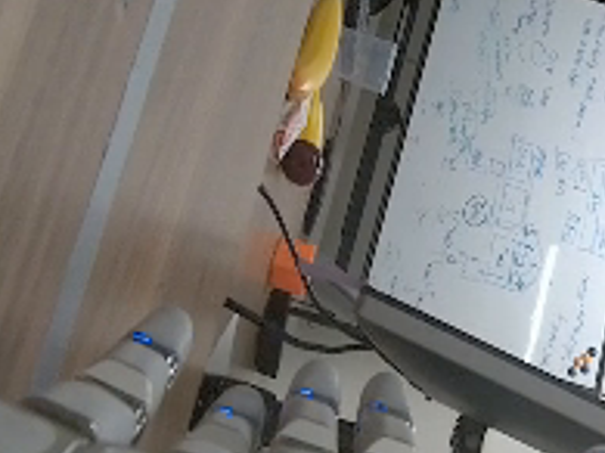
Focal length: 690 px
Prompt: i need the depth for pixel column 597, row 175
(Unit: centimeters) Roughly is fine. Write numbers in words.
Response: Two hundred two centimetres.

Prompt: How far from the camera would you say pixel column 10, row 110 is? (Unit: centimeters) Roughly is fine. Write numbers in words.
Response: Nineteen centimetres.

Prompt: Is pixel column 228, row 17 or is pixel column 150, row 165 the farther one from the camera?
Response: Pixel column 228, row 17.

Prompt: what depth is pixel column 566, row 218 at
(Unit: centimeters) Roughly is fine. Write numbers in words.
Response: Two hundred centimetres.

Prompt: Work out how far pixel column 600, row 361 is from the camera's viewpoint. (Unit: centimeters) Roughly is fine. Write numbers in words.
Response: One hundred ninety-one centimetres.

